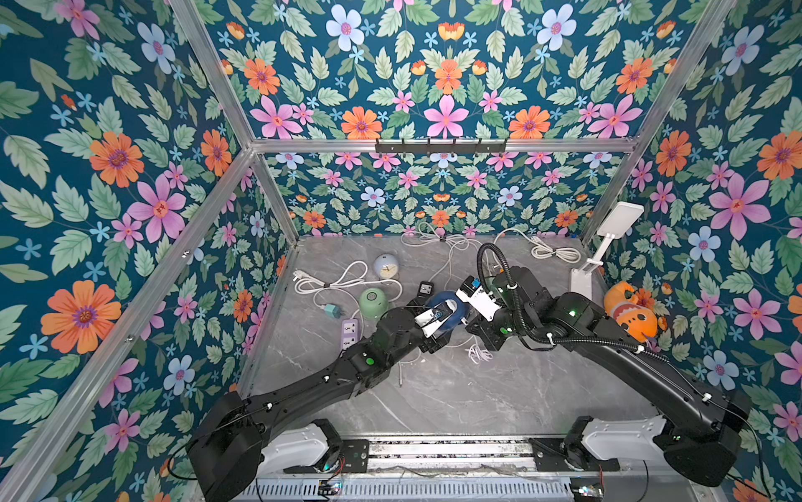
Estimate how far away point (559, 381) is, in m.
0.873
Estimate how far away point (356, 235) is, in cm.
125.3
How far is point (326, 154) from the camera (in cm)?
98.6
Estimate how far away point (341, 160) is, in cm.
100.3
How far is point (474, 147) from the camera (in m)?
0.933
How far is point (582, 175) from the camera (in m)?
1.058
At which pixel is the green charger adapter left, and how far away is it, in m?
(333, 311), 0.976 m
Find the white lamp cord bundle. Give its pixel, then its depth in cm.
(542, 250), 117.3 cm
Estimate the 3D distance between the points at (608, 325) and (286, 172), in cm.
102.3
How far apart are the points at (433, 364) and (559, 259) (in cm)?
62.5
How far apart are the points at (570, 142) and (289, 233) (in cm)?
105.9
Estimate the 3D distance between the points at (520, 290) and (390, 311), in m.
0.250
